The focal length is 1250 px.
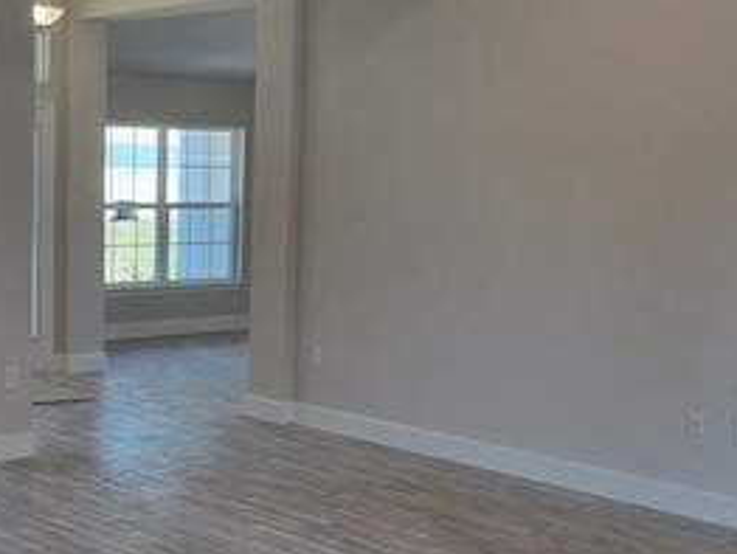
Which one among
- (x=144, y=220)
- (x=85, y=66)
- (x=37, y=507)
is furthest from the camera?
(x=144, y=220)

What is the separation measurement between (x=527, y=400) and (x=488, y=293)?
57 cm

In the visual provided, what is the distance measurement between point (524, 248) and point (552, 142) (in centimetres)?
53

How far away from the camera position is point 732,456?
5.66 metres

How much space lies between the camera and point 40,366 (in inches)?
354

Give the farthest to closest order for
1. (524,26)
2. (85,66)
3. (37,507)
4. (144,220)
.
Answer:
(144,220)
(85,66)
(524,26)
(37,507)

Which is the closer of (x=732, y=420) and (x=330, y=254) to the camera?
(x=732, y=420)

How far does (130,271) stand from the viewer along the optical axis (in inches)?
450

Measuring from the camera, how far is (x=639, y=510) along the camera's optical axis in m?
5.85

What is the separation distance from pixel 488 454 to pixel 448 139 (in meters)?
1.64

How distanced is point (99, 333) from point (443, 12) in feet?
12.9

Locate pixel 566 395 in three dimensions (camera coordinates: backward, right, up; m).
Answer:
(-6.22, 0.93, -0.57)

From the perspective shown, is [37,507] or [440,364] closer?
[37,507]

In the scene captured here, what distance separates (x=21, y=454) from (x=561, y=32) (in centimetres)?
335

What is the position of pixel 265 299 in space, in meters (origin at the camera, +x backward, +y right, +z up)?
(-7.47, -0.62, -0.14)

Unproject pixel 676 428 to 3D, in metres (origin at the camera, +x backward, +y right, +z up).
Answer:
(-5.84, 1.35, -0.68)

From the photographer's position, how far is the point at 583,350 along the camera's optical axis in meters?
6.15

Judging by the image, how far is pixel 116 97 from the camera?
11255 millimetres

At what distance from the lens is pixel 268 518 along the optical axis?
535 centimetres

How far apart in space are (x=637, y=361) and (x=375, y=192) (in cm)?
180

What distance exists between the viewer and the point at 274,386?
7.52 m

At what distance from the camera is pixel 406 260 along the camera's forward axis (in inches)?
271

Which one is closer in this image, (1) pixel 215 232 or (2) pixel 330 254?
(2) pixel 330 254
